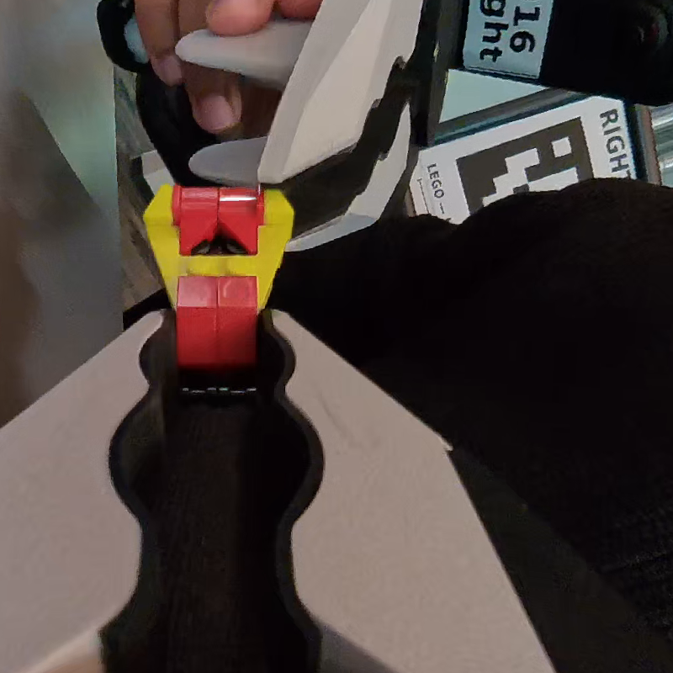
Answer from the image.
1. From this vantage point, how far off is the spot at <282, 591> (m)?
0.073
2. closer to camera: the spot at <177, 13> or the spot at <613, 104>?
spot at <177, 13>
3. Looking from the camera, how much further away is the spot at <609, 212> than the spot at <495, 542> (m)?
0.261
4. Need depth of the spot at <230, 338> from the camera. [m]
0.131
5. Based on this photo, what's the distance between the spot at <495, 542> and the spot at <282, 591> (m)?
0.026
